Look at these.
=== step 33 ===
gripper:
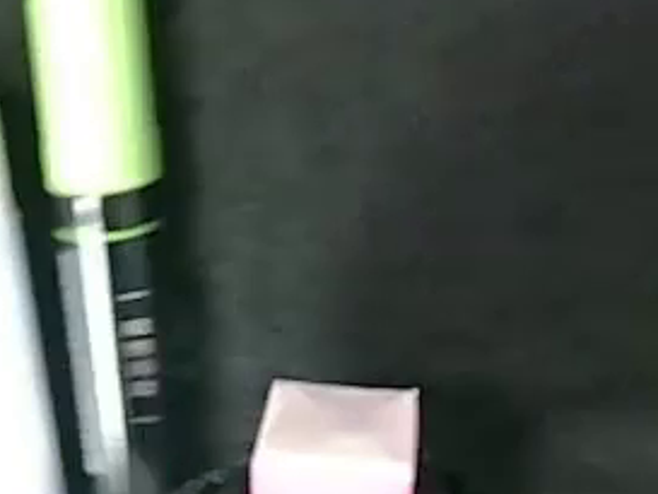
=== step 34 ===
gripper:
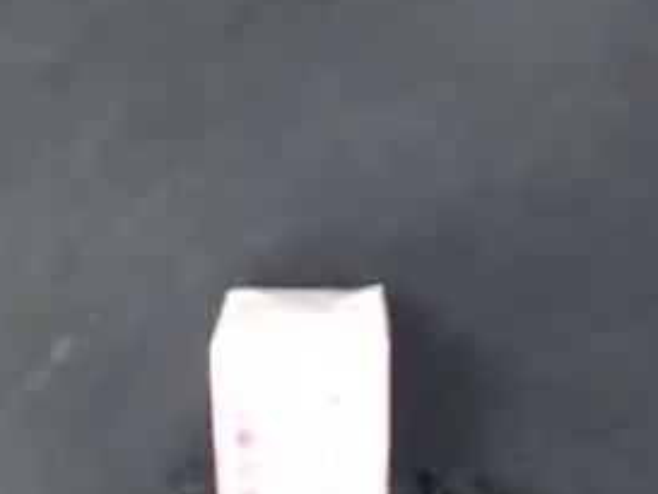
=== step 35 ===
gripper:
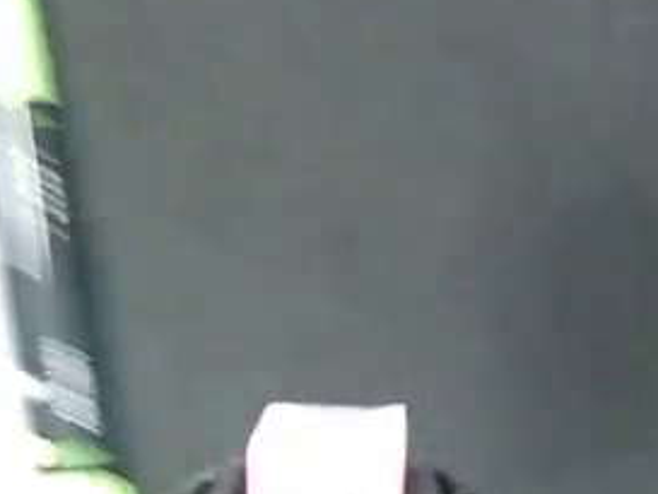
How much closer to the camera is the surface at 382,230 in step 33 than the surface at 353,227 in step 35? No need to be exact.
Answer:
10 centimeters.
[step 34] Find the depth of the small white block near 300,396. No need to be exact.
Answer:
10 centimeters.
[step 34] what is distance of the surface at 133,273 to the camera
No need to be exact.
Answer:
12 centimeters.
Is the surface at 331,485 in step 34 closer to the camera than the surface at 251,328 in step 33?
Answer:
Yes.
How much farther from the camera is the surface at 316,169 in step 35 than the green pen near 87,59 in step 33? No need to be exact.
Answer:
11 centimeters.
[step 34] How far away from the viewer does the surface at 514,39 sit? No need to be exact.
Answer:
12 centimeters.
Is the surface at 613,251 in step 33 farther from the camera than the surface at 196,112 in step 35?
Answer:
No.
